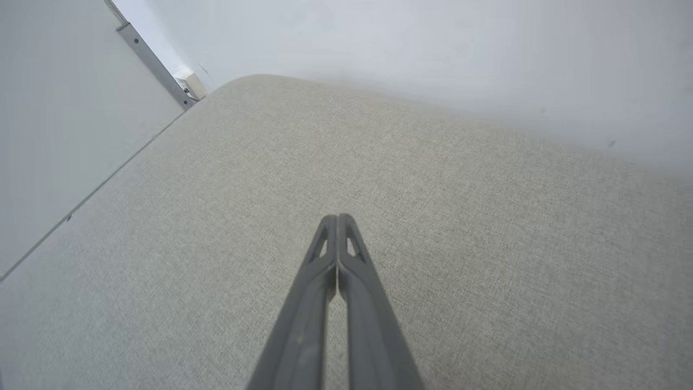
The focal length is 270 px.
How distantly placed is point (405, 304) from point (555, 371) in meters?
0.087

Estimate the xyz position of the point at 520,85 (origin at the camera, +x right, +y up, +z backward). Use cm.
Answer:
(22.7, 16.9, -34.3)

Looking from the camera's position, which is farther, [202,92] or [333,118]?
[202,92]

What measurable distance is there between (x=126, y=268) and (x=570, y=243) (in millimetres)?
376

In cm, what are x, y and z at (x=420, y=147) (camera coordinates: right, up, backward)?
(6.9, 6.4, -25.2)

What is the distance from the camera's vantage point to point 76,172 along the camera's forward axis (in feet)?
2.451

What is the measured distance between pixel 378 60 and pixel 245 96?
0.729 ft

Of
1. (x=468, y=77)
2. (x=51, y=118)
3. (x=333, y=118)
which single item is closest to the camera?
(x=333, y=118)

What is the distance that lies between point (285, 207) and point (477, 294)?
0.547ft

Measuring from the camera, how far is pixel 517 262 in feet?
0.573

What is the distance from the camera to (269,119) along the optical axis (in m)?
0.329

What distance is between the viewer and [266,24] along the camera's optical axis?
0.516 metres

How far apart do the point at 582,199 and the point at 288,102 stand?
1.058 feet

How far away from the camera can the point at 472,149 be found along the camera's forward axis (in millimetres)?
239

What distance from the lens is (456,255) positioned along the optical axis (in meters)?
0.185

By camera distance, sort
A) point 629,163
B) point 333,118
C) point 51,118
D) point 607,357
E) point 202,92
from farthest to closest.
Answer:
point 202,92
point 51,118
point 333,118
point 629,163
point 607,357

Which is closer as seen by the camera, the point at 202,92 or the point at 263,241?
the point at 263,241

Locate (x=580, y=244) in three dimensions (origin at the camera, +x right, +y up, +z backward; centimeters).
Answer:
(15.6, -2.0, -17.4)

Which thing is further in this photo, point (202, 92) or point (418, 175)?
point (202, 92)

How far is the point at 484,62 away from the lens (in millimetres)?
347

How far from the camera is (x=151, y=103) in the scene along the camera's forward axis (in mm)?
840

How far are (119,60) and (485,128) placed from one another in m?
0.996

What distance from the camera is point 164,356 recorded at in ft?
0.649
